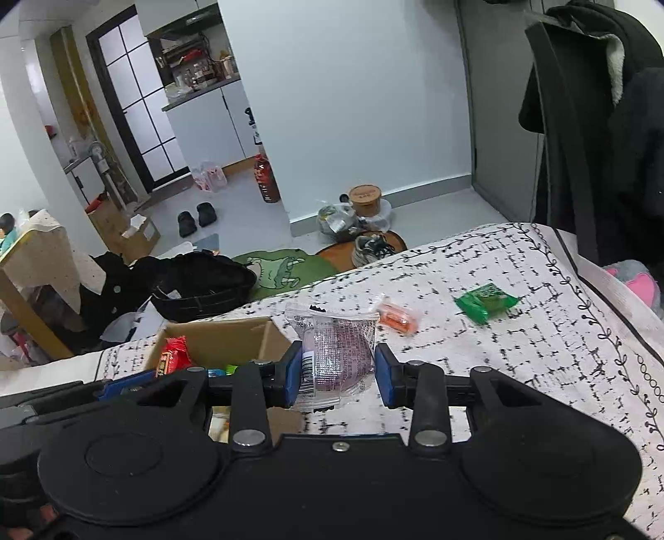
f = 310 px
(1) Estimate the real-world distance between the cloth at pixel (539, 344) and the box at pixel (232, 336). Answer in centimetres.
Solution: 33.1 cm
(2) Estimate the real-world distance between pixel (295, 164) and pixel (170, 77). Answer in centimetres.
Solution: 201.1 cm
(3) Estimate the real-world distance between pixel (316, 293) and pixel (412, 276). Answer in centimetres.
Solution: 13.5 cm
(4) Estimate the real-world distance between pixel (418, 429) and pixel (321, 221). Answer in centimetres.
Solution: 121.5 cm
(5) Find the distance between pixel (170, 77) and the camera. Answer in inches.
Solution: 80.5 in
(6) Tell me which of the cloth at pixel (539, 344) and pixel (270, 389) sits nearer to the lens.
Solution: pixel (270, 389)
